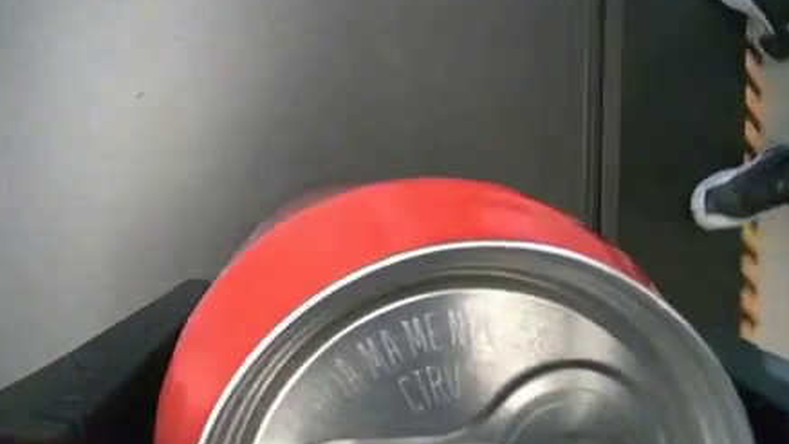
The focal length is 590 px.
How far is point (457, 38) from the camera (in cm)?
17.9
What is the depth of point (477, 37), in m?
0.18
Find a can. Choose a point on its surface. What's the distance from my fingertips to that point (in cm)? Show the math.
Where the fingertips would meet: pixel (391, 308), depth ≈ 11.0 cm
Can: pixel (443, 370), depth ≈ 5.4 cm
Forward = object depth − fingertip depth = 5.4 − 11.0 = -5.6 cm
Right of the fingertips ≈ 0.0 cm
Down from the fingertips ≈ -0.4 cm
Straight-line distance = √(forward² + right² + down²) = √((-5.6)² + 0.0² + (-0.4)²) = 5.6 cm
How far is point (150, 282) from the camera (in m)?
0.17
